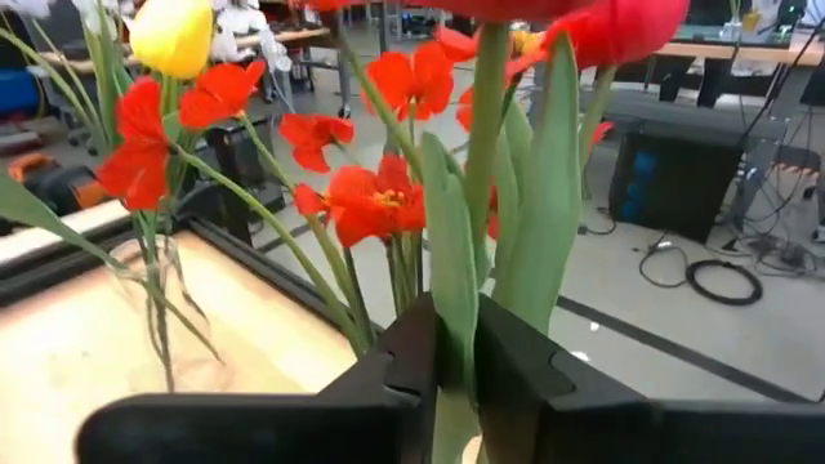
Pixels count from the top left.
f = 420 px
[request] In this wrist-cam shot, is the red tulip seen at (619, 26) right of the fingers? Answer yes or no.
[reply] Yes
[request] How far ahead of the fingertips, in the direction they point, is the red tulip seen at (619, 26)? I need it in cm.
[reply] 1.8
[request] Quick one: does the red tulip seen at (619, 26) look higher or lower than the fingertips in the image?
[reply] Higher
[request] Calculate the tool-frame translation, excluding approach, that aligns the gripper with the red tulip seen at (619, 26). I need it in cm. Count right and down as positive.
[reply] 4.0, -6.8
